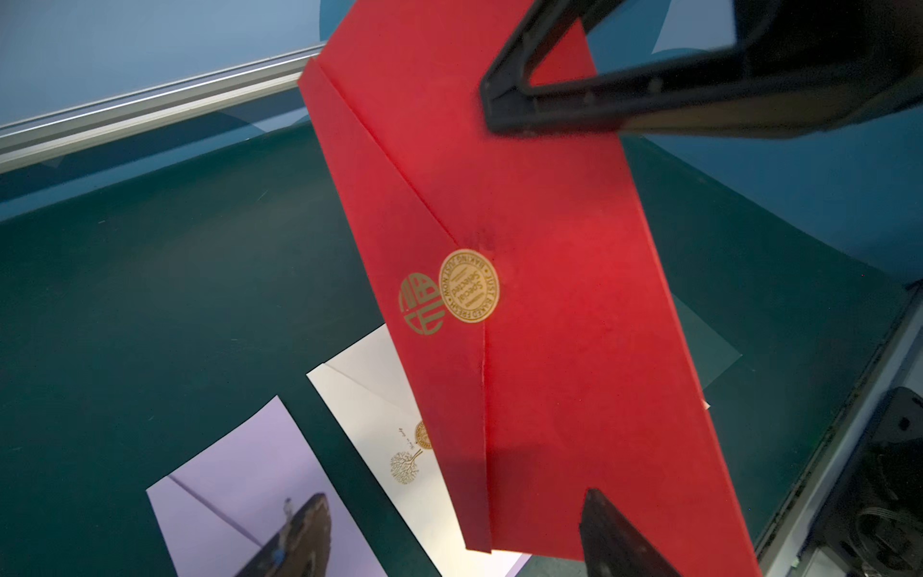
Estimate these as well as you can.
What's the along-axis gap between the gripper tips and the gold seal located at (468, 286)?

54 millimetres more.

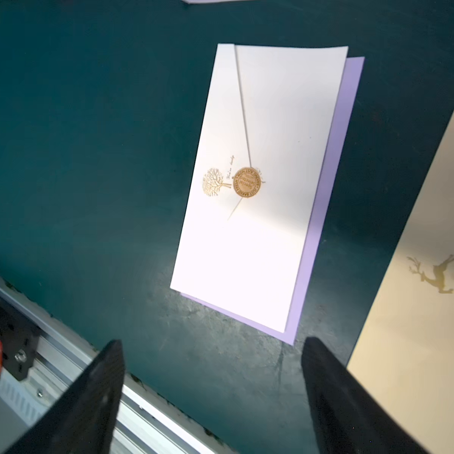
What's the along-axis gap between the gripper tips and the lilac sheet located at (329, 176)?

136 millimetres more.

